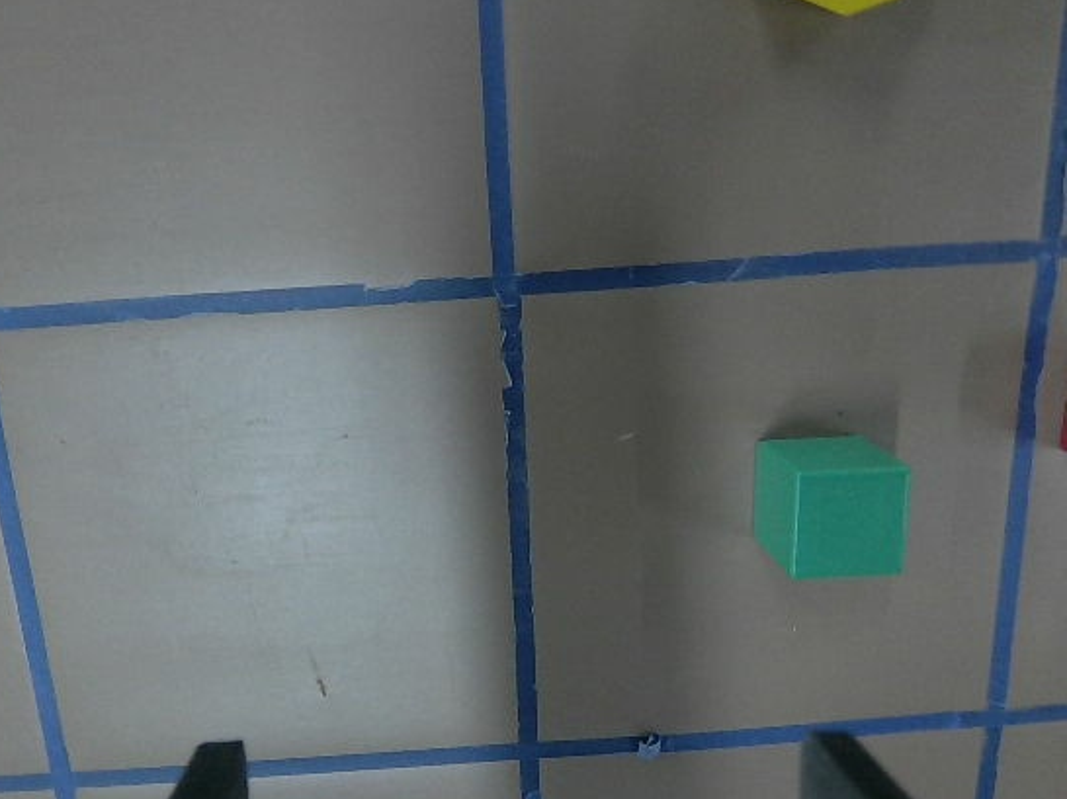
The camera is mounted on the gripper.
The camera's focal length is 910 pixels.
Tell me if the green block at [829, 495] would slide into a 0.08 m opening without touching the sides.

Yes.

